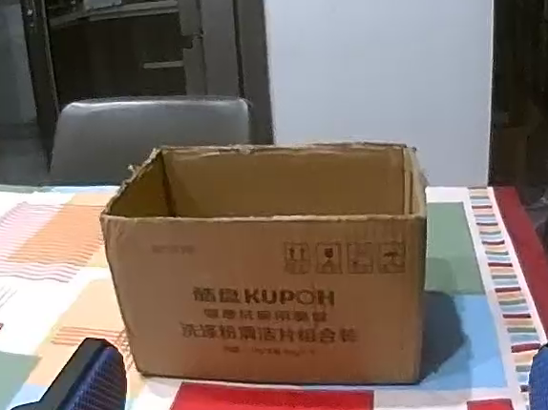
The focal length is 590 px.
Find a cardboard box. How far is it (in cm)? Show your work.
Position in the image: (258, 263)
Endpoints: (109, 263), (424, 263)
Size in pixels = 424 − 109 = 315 px
Physical size ≈ 22.8 cm
Distance = focal length × physical size / size in pixels = 590 × 22.8 / 315 = 42.7 cm
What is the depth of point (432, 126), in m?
1.570
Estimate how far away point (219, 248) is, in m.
0.399
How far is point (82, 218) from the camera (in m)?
0.751
